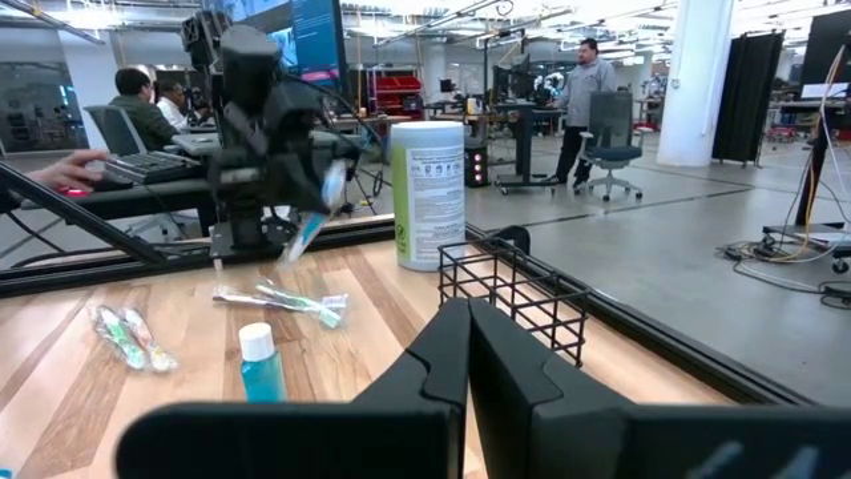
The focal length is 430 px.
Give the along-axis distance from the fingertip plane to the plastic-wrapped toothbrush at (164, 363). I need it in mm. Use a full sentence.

In the gripper's forward direction, the gap from the tips to the plastic-wrapped toothbrush at (164, 363) measures 251 mm.

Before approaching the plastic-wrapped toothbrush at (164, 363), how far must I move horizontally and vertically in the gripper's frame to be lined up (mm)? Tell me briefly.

You'd move 268 mm left and 205 mm down.

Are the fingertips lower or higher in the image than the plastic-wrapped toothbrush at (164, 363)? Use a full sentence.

The fingertips are higher in the image.

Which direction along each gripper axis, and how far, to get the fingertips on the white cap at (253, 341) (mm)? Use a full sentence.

Seen from the gripper's frame, the fingertips reach the white cap at (253, 341) by moving 126 mm left, 109 mm down and 148 mm forward.

